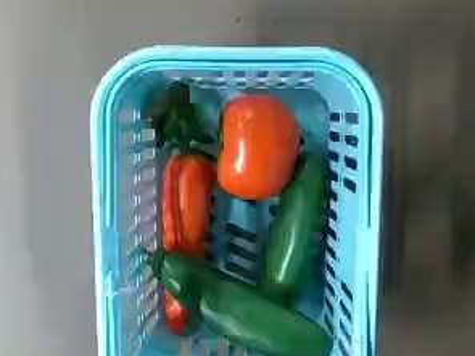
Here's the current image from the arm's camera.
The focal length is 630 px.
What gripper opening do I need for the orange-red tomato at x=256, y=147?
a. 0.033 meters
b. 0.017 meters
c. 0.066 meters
c.
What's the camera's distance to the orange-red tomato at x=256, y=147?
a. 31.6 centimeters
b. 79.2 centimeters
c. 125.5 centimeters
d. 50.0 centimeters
d.
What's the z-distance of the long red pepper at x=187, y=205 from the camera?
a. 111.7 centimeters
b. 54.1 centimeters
b.
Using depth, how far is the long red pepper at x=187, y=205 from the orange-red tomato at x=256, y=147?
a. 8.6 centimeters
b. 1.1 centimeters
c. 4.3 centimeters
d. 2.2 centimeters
a.
